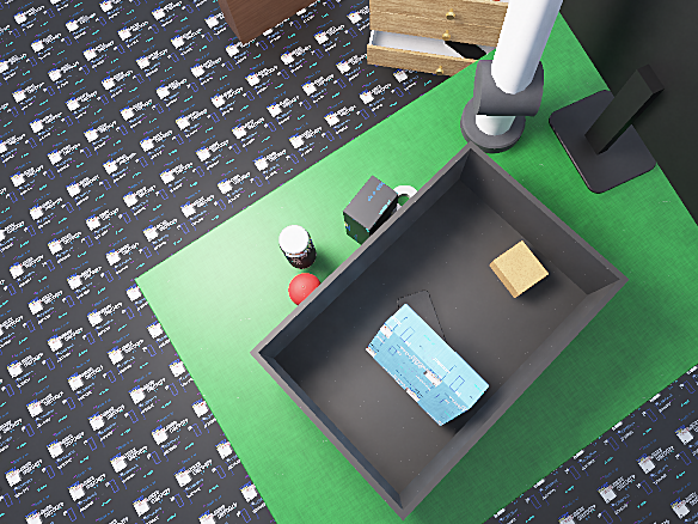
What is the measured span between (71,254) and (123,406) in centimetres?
60.4

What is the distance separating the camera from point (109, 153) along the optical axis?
2224 millimetres

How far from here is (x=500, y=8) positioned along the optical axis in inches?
66.42

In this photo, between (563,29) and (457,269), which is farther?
(563,29)

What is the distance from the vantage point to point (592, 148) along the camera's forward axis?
4.249 feet

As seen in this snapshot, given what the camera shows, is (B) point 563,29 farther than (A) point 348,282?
Yes

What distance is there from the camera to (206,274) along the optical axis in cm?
127.8

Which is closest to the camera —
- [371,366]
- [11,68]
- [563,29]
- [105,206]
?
[371,366]

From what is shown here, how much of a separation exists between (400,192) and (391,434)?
524 mm

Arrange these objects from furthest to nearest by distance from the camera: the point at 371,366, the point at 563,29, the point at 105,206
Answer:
the point at 105,206, the point at 563,29, the point at 371,366

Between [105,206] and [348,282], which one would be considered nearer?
[348,282]

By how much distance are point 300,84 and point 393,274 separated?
1.27m

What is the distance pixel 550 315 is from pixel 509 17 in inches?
23.88

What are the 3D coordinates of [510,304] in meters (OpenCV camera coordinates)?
(0.348, 0.091, 1.229)

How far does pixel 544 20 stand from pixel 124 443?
5.953 ft

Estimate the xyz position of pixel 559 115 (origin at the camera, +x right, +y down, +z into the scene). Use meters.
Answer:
(0.488, -0.339, 1.318)

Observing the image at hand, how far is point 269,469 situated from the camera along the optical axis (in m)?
1.18

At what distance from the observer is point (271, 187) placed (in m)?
2.16

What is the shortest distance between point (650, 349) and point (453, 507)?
1.723 ft

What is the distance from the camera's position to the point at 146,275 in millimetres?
1284

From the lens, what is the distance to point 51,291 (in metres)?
2.11

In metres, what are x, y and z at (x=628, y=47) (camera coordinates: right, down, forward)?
(0.529, -0.407, 1.078)

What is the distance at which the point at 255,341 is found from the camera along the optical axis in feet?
4.06
